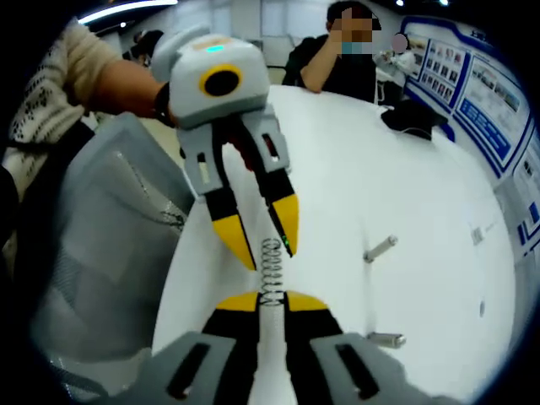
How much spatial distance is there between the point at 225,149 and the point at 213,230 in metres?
0.159

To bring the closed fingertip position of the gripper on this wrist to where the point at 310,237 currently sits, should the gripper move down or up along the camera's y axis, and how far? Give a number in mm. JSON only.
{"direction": "up", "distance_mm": 27}

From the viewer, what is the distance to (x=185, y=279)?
176 millimetres

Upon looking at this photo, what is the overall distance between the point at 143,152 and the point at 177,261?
0.142 m

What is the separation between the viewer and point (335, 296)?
171 millimetres

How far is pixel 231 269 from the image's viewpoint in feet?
0.611

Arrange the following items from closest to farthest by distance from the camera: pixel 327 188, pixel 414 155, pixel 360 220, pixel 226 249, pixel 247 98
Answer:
pixel 247 98 → pixel 226 249 → pixel 360 220 → pixel 327 188 → pixel 414 155

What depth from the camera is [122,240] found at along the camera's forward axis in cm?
16.3

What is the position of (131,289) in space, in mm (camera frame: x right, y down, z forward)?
(-187, 107, 160)

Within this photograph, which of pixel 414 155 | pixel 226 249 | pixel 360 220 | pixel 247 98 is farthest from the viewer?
pixel 414 155

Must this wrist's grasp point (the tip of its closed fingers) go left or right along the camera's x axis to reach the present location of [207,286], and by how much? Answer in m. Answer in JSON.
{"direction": "left", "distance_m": 0.077}

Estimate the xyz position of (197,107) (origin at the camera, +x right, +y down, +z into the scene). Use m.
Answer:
(-0.053, -0.071, 0.102)

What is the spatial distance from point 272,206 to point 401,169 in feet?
1.061

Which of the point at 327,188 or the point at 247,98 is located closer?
the point at 247,98

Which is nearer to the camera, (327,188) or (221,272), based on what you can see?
(221,272)

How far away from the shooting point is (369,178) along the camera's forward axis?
271 millimetres

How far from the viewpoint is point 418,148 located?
1.170 feet

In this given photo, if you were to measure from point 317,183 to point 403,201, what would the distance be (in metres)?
0.162

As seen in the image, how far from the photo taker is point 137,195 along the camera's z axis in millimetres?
211

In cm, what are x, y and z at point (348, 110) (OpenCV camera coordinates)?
(21.5, -27.9, 41.9)

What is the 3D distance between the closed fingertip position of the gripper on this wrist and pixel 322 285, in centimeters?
7.7

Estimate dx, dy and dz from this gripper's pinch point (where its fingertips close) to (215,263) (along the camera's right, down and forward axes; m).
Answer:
(-0.069, 0.001, 0.064)

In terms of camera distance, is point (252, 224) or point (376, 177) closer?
point (252, 224)

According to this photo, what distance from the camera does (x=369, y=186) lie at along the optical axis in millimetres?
260

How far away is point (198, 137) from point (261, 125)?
0.171 ft

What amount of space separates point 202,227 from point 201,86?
0.554 ft

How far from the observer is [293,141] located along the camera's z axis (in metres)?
0.315
